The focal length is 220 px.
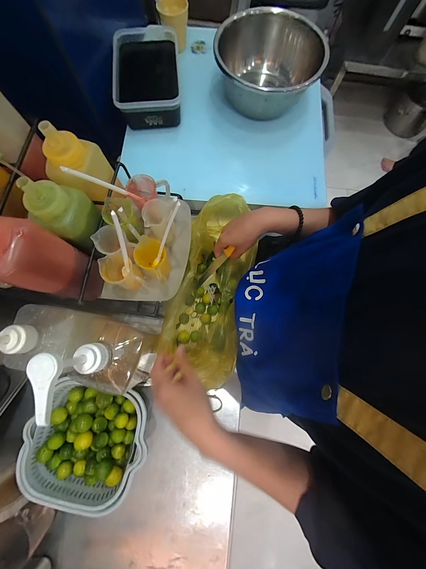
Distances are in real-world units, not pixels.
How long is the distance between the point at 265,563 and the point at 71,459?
4.437ft

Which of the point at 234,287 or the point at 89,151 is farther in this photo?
the point at 234,287

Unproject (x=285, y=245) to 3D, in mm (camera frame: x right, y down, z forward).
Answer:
(161, -87, 481)

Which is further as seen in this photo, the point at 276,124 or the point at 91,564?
the point at 276,124

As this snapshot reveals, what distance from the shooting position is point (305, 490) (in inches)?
10.30

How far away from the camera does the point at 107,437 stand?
0.401 m

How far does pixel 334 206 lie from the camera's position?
0.384 m

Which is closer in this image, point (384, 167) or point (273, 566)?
point (273, 566)

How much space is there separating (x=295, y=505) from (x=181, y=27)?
1.024 metres

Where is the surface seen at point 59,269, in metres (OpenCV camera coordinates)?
(-0.223, -0.022, 0.315)

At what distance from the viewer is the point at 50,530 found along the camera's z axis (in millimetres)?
423

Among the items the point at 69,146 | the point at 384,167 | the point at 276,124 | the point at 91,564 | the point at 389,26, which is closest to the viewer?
the point at 69,146

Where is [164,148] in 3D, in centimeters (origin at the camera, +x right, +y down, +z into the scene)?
(-13.0, -36.1, 57.5)

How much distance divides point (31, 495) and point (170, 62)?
1.004 m

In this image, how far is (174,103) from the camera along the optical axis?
511mm

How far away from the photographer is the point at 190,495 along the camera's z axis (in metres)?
0.453

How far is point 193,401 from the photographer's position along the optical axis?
0.914 ft

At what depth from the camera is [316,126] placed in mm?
560

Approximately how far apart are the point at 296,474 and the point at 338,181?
5.636 feet

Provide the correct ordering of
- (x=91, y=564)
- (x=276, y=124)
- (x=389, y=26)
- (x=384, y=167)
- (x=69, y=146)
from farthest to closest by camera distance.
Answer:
(x=384, y=167)
(x=389, y=26)
(x=276, y=124)
(x=91, y=564)
(x=69, y=146)

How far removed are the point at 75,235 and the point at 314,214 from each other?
1.335 feet

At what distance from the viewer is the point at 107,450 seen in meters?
0.392

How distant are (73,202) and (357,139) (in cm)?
187.6
